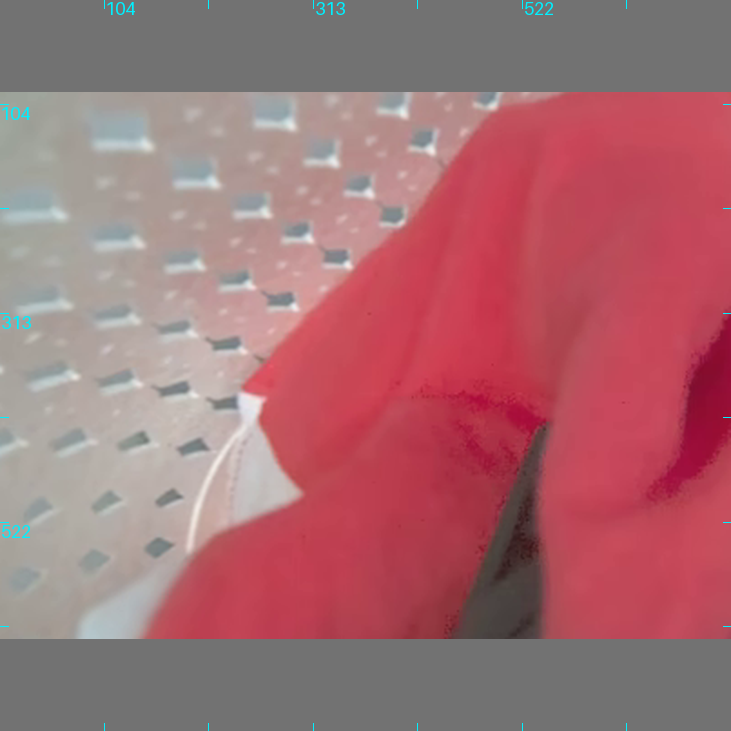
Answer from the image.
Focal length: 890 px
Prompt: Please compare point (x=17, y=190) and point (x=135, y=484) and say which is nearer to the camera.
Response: point (x=17, y=190)

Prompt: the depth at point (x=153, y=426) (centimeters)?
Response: 16.8 cm

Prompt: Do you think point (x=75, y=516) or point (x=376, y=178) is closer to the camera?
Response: point (x=376, y=178)

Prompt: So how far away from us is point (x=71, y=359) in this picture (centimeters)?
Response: 13.8 cm

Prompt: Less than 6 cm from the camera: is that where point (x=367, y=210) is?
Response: no

